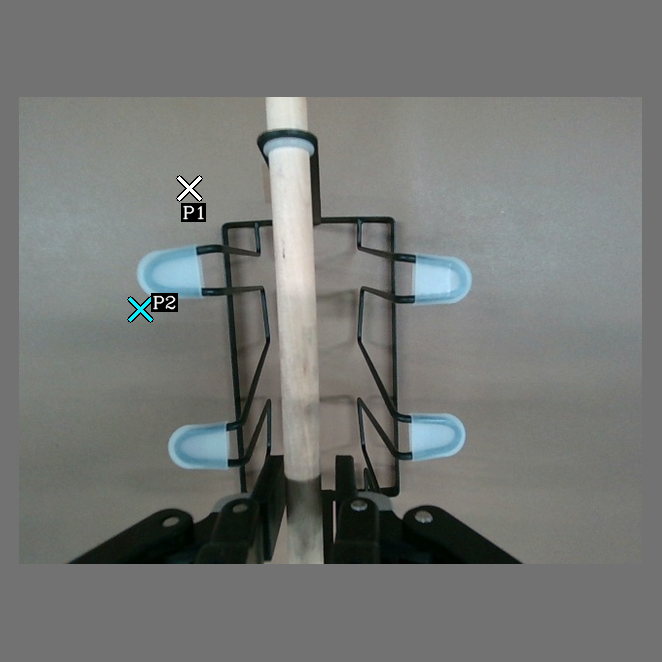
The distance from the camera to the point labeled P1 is 286 mm.
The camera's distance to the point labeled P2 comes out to 297 mm.
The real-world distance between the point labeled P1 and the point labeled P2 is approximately 102 mm.
